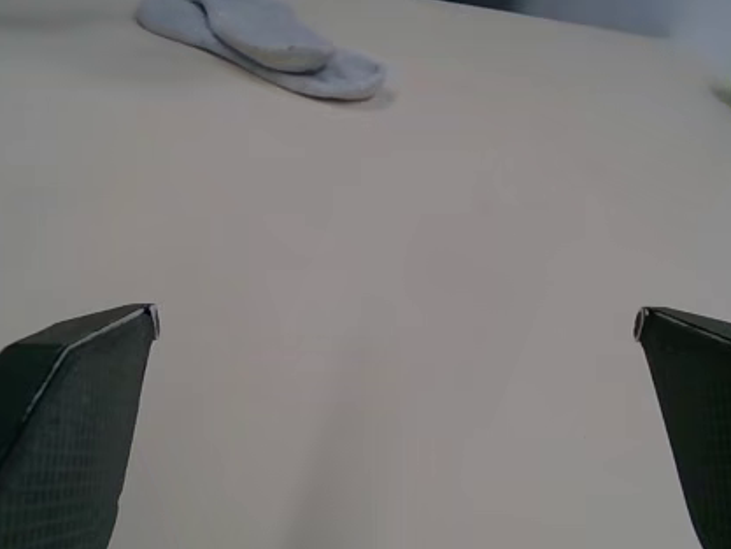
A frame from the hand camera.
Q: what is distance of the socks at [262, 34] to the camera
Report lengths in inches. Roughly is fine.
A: 18 inches
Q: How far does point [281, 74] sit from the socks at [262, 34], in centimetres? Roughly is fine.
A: 4 centimetres
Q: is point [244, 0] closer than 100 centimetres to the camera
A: yes
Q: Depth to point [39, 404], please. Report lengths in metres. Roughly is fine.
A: 0.07 metres
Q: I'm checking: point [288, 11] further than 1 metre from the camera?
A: no
